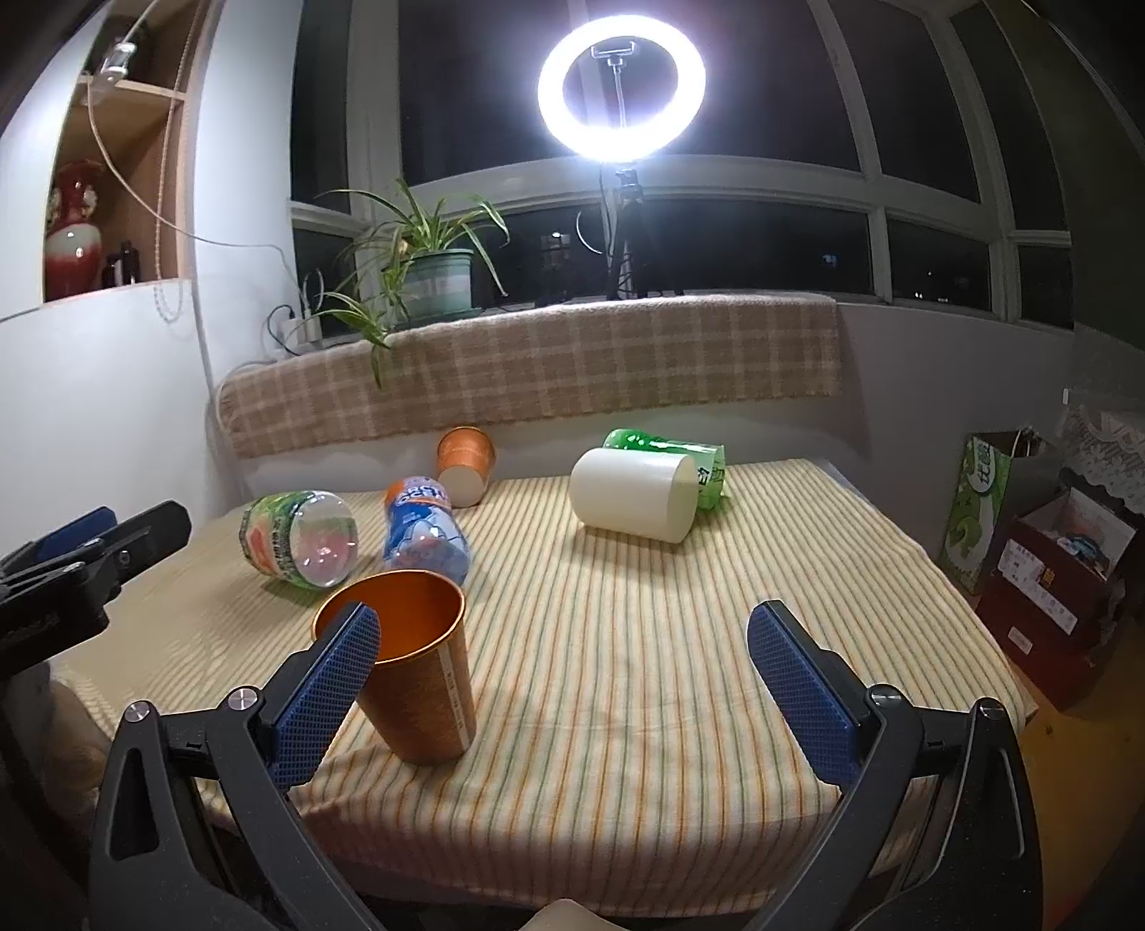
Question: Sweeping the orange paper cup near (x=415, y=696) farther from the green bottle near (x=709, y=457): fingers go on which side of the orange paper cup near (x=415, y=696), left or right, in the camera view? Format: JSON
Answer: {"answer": "right"}

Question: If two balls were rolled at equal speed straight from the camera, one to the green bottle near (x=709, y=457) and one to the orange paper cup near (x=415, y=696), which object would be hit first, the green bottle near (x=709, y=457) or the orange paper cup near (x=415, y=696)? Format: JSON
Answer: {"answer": "the orange paper cup"}

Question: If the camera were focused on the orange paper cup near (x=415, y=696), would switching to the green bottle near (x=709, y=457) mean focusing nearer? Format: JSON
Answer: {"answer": "no"}

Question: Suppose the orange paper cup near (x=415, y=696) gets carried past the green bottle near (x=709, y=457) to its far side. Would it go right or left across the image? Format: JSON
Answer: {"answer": "right"}

